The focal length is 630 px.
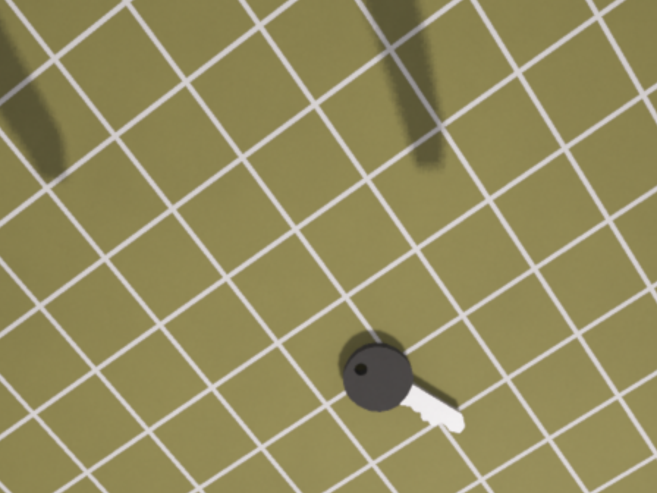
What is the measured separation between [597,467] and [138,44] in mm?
188

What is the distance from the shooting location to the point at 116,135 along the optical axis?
177mm

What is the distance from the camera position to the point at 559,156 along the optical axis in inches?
6.93

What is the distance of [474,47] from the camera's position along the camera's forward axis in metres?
0.170

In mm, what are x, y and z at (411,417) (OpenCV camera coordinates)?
(26, 53, 195)

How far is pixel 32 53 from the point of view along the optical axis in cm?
17.2

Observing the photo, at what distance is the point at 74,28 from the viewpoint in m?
0.171

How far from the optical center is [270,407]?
19.5 centimetres

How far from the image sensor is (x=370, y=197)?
180 mm

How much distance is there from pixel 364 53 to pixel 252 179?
0.152 ft

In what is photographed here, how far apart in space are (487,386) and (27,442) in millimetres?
145

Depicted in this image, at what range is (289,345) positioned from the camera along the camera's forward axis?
19.0cm

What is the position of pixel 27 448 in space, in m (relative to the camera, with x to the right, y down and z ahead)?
(-0.095, 0.063, 0.200)

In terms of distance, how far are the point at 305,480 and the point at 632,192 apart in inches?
5.23
